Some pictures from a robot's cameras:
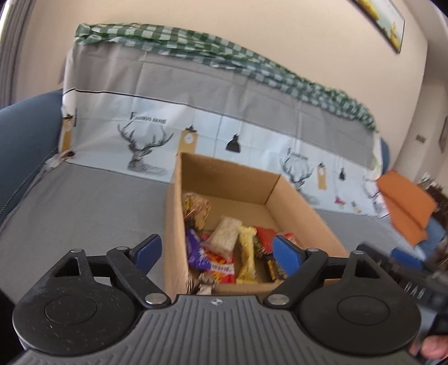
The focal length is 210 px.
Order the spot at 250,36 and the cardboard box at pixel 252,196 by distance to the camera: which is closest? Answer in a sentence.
That would be the cardboard box at pixel 252,196.
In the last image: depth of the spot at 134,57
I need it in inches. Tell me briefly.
Estimated at 22.1 inches.
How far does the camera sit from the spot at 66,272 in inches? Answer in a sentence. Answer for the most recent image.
That's 2.8 inches.
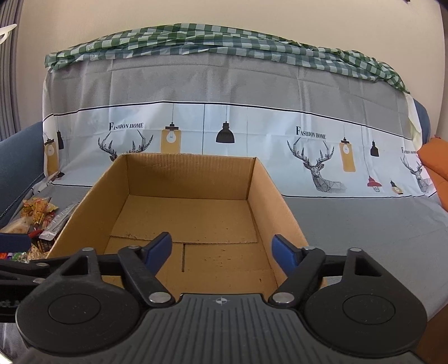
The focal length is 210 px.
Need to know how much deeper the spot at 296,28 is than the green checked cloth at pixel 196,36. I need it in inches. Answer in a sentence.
The spot at 296,28 sits 4.7 inches further back.
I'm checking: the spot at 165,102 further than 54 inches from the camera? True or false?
False.
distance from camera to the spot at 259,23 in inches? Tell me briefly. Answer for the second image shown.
Somewhere near 25.5 inches.
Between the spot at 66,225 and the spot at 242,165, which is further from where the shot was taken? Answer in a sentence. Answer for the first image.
My answer is the spot at 242,165.
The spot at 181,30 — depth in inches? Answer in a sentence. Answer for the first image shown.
It's 25.8 inches away.
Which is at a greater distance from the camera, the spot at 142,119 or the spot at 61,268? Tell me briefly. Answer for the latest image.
The spot at 142,119, I'd say.
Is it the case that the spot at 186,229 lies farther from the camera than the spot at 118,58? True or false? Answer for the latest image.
False.
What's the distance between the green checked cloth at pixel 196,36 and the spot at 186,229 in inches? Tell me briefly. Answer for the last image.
About 22.9 inches apart.
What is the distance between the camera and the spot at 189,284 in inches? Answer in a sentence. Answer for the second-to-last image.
It's 7.4 inches away.
